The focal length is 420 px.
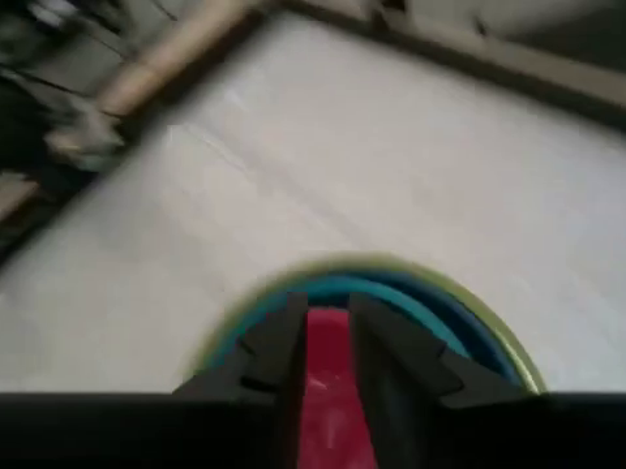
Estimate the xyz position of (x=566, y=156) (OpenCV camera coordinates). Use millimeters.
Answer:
(191, -58, 329)

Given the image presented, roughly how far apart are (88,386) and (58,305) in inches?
4.22

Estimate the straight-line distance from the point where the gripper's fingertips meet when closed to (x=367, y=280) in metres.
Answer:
0.131

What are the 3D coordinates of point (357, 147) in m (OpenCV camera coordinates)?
(0.041, -0.081, 0.399)

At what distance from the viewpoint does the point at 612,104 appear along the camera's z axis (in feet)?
1.087

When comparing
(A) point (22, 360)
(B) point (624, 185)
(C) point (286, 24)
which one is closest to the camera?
(B) point (624, 185)

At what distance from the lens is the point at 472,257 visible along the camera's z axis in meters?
0.311

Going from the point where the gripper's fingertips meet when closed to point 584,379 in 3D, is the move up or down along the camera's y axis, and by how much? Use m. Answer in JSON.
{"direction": "down", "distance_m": 0.065}

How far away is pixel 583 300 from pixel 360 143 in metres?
0.218

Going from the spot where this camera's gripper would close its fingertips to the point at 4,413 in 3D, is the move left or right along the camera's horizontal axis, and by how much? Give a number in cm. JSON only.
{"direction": "left", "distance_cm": 3.0}

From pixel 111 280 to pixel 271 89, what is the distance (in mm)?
274

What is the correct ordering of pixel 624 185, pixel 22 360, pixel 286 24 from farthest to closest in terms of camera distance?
pixel 286 24 → pixel 22 360 → pixel 624 185

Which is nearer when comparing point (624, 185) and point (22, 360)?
point (624, 185)

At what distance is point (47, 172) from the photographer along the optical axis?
47.0cm

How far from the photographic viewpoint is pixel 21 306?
1.431ft

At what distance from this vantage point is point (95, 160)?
1.642 ft

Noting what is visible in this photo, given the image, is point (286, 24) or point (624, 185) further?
point (286, 24)

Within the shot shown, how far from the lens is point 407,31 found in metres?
0.452

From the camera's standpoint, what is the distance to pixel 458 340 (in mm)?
199

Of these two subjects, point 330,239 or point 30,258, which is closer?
point 330,239

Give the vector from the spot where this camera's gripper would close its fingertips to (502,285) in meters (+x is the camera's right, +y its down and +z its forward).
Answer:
(0.124, 0.016, 0.185)

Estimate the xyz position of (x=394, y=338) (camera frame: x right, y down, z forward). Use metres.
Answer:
(0.015, 0.019, 0.078)

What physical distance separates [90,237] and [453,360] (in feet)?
1.539

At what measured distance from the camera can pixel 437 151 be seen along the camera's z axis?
369 millimetres

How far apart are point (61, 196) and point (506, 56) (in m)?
0.504

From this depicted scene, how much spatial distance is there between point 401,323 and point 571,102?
0.351m

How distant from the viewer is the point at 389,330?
82mm
